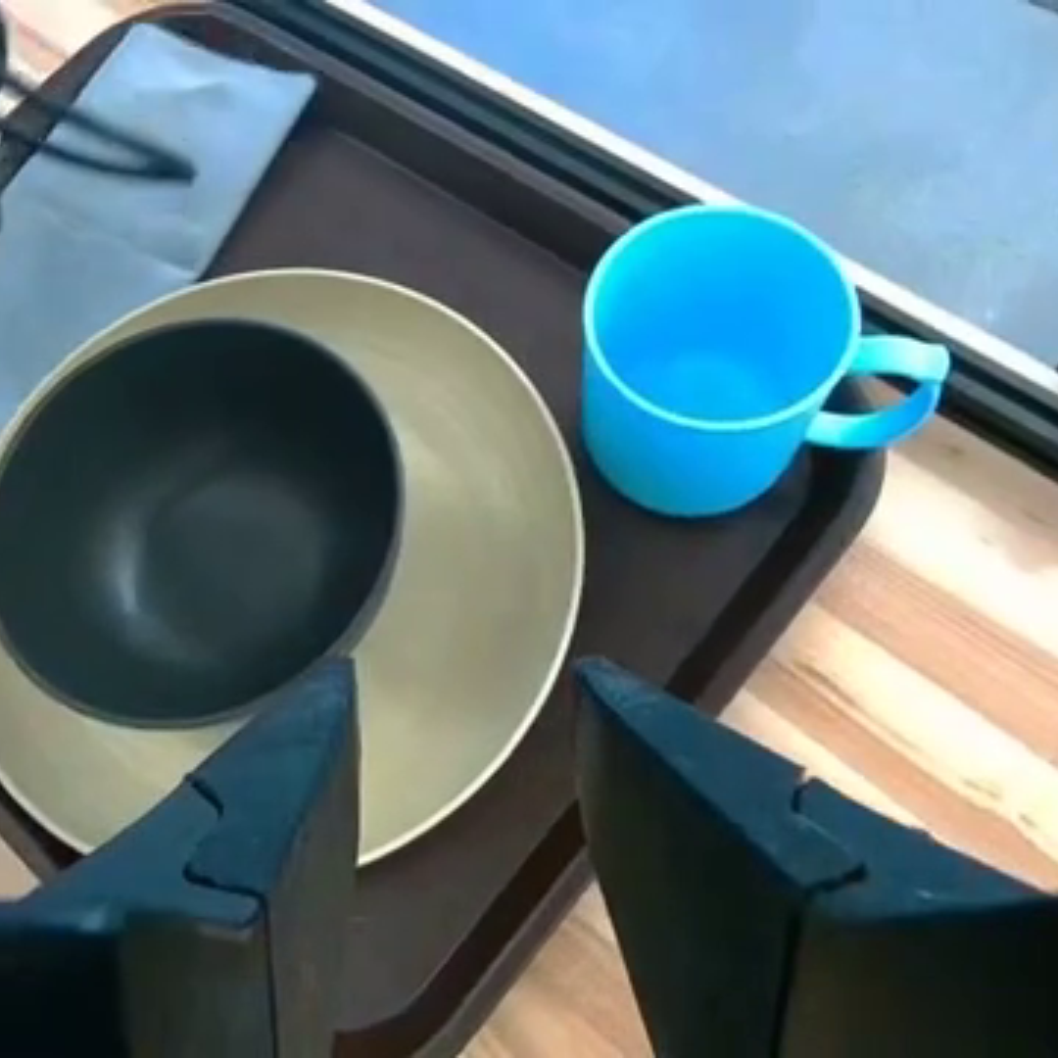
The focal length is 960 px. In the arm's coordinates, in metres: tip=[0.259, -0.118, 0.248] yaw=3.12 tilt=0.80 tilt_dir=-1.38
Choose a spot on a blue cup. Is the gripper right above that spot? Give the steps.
Blue cup: pixel (727, 342)
Spot straight below the gripper: (573, 877)
Error right in the image ≈ 0.074 m
Error up in the image ≈ 0.193 m
Image right, in the arm's axes = (cos(yaw), sin(yaw)) = (cos(3.12), sin(3.12)) = (-1.000, 0.022)
Image up, in the arm's axes = (-sin(yaw), cos(yaw)) = (-0.022, -1.000)
Move = error right × image right + error up × image up = 0.074 × (-1.000, 0.022) + 0.193 × (-0.022, -1.000) = (-0.078, -0.191) m
New position = tip + move = (0.259, -0.118) + (-0.078, -0.191) = (0.181, -0.309) m
Distance to move = √((-0.078)² + (-0.191)²) = 0.206 m
Lined up (within 0.02 m)? 0.206 ≥ 0.02, so no
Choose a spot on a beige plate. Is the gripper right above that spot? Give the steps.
Beige plate: pixel (459, 656)
Spot straight below the gripper: (573, 877)
Error right in the image ≈ -0.037 m
Error up in the image ≈ 0.079 m
Image right, in the arm's axes = (cos(yaw), sin(yaw)) = (cos(3.12), sin(3.12)) = (-1.000, 0.022)
Image up, in the arm's axes = (-sin(yaw), cos(yaw)) = (-0.022, -1.000)
Move = error right × image right + error up × image up = -0.037 × (-1.000, 0.022) + 0.079 × (-0.022, -1.000) = (0.035, -0.080) m
New position = tip + move = (0.259, -0.118) + (0.035, -0.080) = (0.294, -0.198) m
Distance to move = √(0.035² + (-0.080)²) = 0.087 m
Lined up (within 0.02 m)? 0.087 ≥ 0.02, so no
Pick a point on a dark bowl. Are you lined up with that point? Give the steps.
Dark bowl: pixel (189, 524)
Spot straight below the gripper: (573, 877)
Error right in the image ≈ -0.140 m
Error up in the image ≈ 0.131 m
Image right, in the arm's axes = (cos(yaw), sin(yaw)) = (cos(3.12), sin(3.12)) = (-1.000, 0.022)
Image up, in the arm's axes = (-sin(yaw), cos(yaw)) = (-0.022, -1.000)
Move = error right × image right + error up × image up = -0.140 × (-1.000, 0.022) + 0.131 × (-0.022, -1.000) = (0.137, -0.134) m
New position = tip + move = (0.259, -0.118) + (0.137, -0.134) = (0.396, -0.252) m
Distance to move = √(0.137² + (-0.134)²) = 0.192 m
Lined up (within 0.02 m)? 0.192 ≥ 0.02, so no
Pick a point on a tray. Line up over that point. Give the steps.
Tray: pixel (392, 201)
Spot straight below the gripper: (573, 877)
Error right in the image ≈ -0.064 m
Error up in the image ≈ 0.307 m
Image right, in the arm's axes = (cos(yaw), sin(yaw)) = (cos(3.12), sin(3.12)) = (-1.000, 0.022)
Image up, in the arm's axes = (-sin(yaw), cos(yaw)) = (-0.022, -1.000)
Move = error right × image right + error up × image up = -0.064 × (-1.000, 0.022) + 0.307 × (-0.022, -1.000) = (0.057, -0.308) m
New position = tip + move = (0.259, -0.118) + (0.057, -0.308) = (0.316, -0.426) m
Distance to move = √(0.057² + (-0.308)²) = 0.313 m
Lined up to begin with (within 0.02 m)? 0.313 ≥ 0.02, so no
